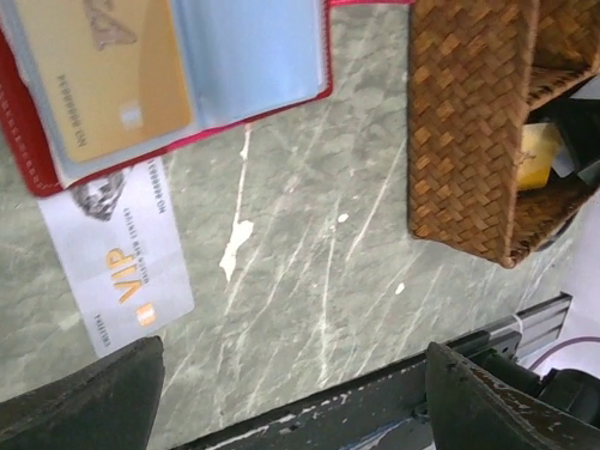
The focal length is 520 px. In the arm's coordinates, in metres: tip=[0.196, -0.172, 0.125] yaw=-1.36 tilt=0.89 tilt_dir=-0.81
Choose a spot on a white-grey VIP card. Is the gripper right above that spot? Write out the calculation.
White-grey VIP card: pixel (108, 218)
Where the gripper would land: (104, 243)
Gap right in the image ~ 0.003 m
Gap up in the image ~ 0.011 m
Image right, in the arm's axes = (cos(yaw), sin(yaw)) = (cos(-1.36), sin(-1.36)) = (0.209, -0.978)
Image up, in the arm's axes = (-sin(yaw), cos(yaw)) = (0.978, 0.209)
Move = gap right * image right + gap up * image up = 0.003 * (0.209, -0.978) + 0.011 * (0.978, 0.209) = (0.011, -0.001) m
Target = tip + move = (0.196, -0.172) + (0.011, -0.001) = (0.207, -0.173) m
Distance to move = sqrt(0.011**2 + (-0.001)**2) = 0.011 m
Lined up (within 0.02 m)? 0.011 < 0.02, so yes
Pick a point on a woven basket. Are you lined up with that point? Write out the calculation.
Woven basket: pixel (503, 53)
Where the gripper would land: (104, 243)
Gap right in the image ~ 0.194 m
Gap up in the image ~ 0.073 m
Image right, in the arm's axes = (cos(yaw), sin(yaw)) = (cos(-1.36), sin(-1.36)) = (0.209, -0.978)
Image up, in the arm's axes = (-sin(yaw), cos(yaw)) = (0.978, 0.209)
Move = gap right * image right + gap up * image up = 0.194 * (0.209, -0.978) + 0.073 * (0.978, 0.209) = (0.112, -0.174) m
Target = tip + move = (0.196, -0.172) + (0.112, -0.174) = (0.308, -0.346) m
Distance to move = sqrt(0.112**2 + (-0.174)**2) = 0.207 m
Lined up (within 0.02 m)? 0.207 >= 0.02, so no
